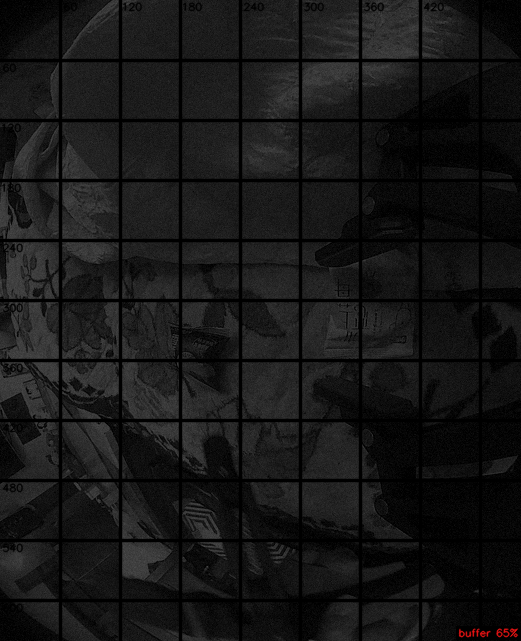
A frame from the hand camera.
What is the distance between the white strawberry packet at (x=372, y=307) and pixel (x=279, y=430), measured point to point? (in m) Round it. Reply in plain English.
Roughly 0.13 m in a straight line.

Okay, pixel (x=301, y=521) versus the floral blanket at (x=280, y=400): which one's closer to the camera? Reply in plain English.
It's the floral blanket at (x=280, y=400).

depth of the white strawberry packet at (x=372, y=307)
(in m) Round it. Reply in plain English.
Looks like 0.13 m.

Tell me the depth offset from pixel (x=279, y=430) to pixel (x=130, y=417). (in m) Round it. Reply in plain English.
About 0.18 m further away.

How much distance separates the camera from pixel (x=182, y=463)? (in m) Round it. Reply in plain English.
0.33 m.

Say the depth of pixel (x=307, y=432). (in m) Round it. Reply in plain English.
Its depth is about 0.18 m.

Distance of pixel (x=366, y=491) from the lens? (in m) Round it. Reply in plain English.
Maybe 0.18 m.

